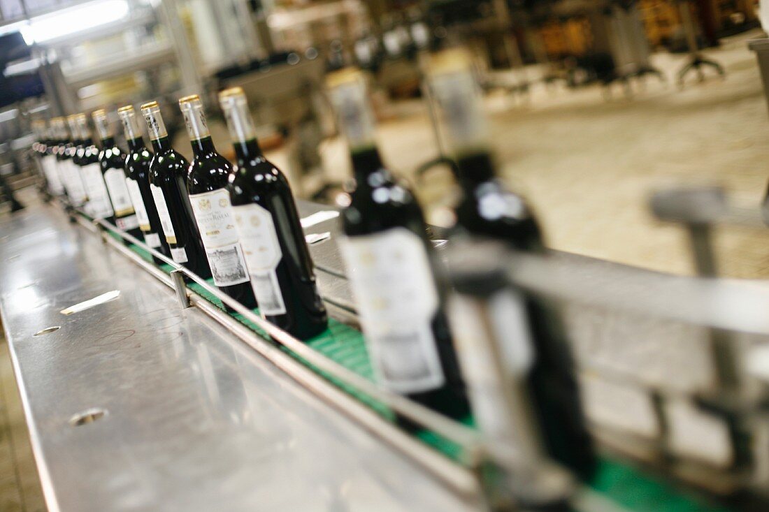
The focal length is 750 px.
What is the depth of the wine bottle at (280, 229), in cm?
95.3
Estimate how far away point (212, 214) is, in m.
1.167
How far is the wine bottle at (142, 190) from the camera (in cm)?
162.7
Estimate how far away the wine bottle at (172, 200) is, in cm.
140.3
